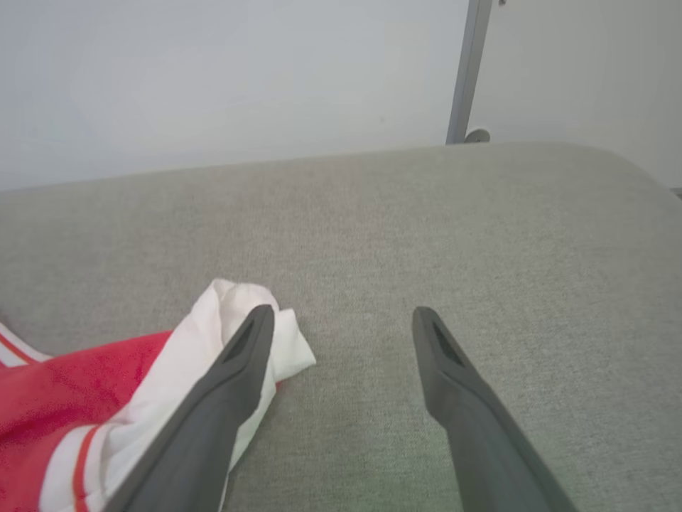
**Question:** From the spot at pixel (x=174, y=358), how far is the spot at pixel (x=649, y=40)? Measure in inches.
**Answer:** ~28.0 inches

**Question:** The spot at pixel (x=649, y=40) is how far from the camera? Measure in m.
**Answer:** ~0.485 meters

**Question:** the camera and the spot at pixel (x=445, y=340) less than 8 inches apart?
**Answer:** yes

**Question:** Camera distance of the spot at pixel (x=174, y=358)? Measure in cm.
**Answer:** ~15.6 centimeters

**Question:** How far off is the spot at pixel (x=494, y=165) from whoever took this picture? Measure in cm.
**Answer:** ~32.9 centimeters

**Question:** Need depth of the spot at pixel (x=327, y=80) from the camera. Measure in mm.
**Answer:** ~458 millimeters

